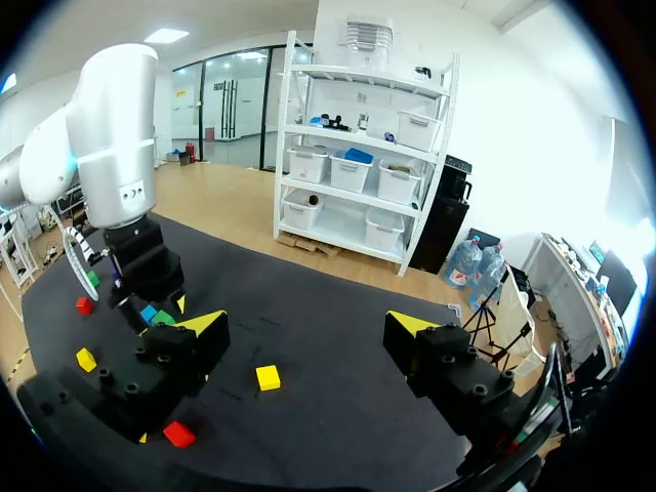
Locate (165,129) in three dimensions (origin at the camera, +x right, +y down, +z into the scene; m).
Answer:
(-3.161, -2.329, 3.400)

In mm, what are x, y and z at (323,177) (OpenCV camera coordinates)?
(76, -460, 1604)

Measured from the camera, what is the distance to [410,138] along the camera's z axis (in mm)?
1167

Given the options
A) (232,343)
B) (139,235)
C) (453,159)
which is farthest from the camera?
(453,159)

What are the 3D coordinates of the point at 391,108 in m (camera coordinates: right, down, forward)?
(0.649, -1.089, 1.489)

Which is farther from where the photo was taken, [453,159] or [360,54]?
[453,159]

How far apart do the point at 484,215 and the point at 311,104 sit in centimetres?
201.2

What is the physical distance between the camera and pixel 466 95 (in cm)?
125.3

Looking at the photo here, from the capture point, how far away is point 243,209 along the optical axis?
2.34 m

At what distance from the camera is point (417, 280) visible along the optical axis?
1.65 m

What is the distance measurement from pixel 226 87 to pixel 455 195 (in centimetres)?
387.7

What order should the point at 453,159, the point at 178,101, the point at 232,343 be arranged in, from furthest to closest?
1. the point at 178,101
2. the point at 453,159
3. the point at 232,343

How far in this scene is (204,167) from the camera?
3.56 metres

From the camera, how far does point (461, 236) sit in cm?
186.2

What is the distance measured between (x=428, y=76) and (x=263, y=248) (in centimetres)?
183.9

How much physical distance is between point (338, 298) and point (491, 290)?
60.99 inches

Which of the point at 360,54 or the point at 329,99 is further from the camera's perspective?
the point at 329,99

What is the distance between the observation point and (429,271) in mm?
1742

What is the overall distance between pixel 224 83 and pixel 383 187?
11.436 feet

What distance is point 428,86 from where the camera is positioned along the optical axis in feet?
3.28

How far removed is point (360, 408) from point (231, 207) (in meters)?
2.41

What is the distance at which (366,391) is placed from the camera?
28.1 centimetres

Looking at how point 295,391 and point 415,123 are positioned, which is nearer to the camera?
point 295,391
